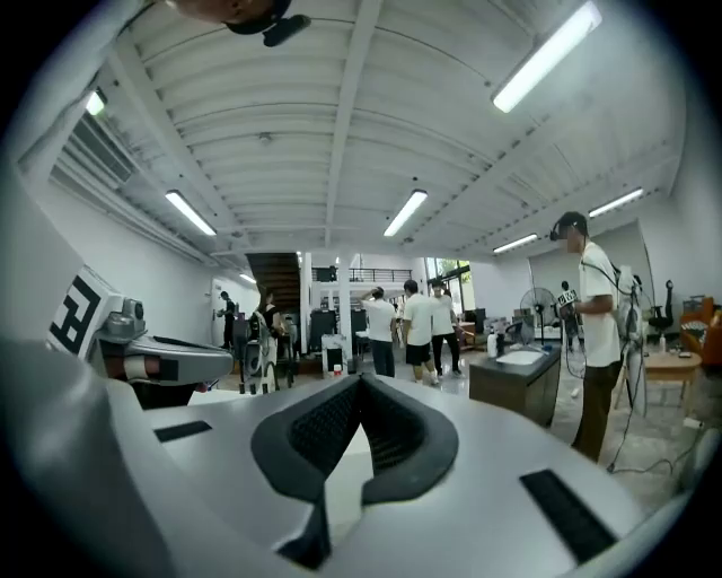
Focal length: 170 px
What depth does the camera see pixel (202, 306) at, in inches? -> From where the picture was taken, pixel (202, 306) is about 137.7 in away.
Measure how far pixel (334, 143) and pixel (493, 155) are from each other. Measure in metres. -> Pixel (334, 143) and pixel (493, 155) are 1.877 m apart.
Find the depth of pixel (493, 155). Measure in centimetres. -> In camera coordinates, pixel (493, 155) has a depth of 144.4 cm.
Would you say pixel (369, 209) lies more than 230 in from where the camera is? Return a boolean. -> False
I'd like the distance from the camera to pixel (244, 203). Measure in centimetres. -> Pixel (244, 203) is at a depth of 213.4 cm.
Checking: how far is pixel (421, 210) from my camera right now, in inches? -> Pixel (421, 210) is at a depth of 108.8 in.
